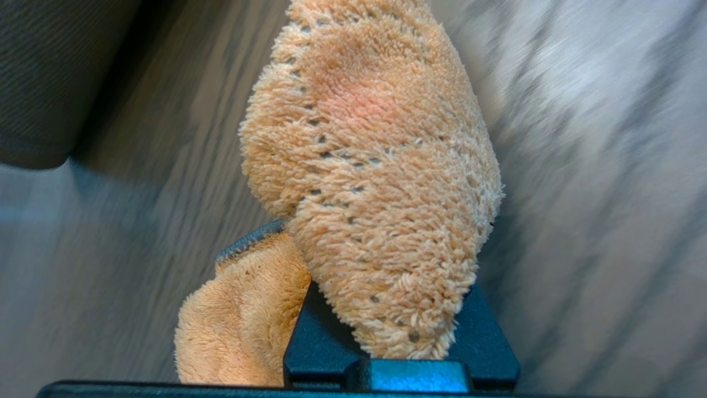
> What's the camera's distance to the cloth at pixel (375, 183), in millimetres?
It's about 72 millimetres away.
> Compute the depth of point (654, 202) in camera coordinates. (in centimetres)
7.8 centimetres or so.
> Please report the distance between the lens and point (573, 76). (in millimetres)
90 millimetres, roughly.
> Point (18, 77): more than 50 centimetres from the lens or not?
Nope
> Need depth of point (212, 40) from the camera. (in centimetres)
19.4 centimetres.
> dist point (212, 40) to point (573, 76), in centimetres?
Just about 17.7 centimetres.
